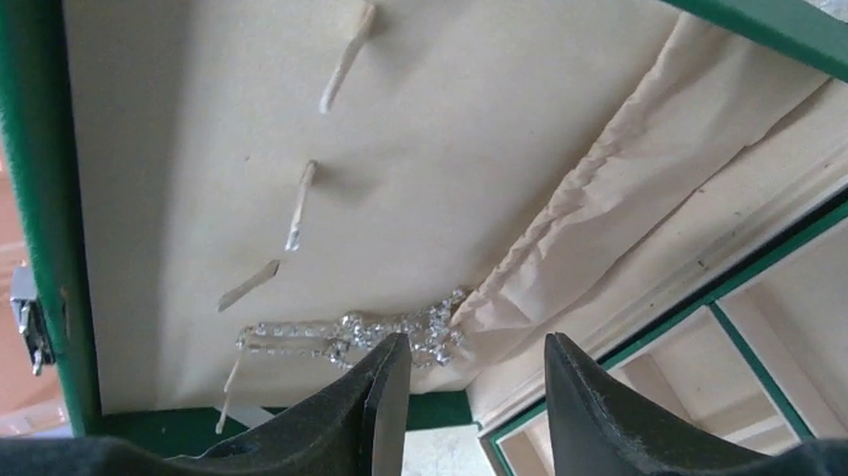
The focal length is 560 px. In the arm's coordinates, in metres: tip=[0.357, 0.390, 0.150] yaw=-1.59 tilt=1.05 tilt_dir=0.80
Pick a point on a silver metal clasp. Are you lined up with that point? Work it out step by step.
Silver metal clasp: pixel (24, 289)
Going straight down, the gripper lands at: (643, 298)
Error right in the image: about -0.024 m
Error up in the image: about 0.027 m
Image right, in the arm's axes = (cos(yaw), sin(yaw)) = (cos(-1.59), sin(-1.59)) = (-0.019, -1.000)
Image up, in the arm's axes = (-sin(yaw), cos(yaw)) = (1.000, -0.019)
Move = error right * image right + error up * image up = -0.024 * (-0.019, -1.000) + 0.027 * (1.000, -0.019) = (0.027, 0.023) m
Target = tip + move = (0.357, 0.390) + (0.027, 0.023) = (0.384, 0.413) m
Length of the move = sqrt(0.027^2 + 0.023^2) = 0.035 m
Lined up (within 0.02 m)? 0.035 >= 0.02, so no
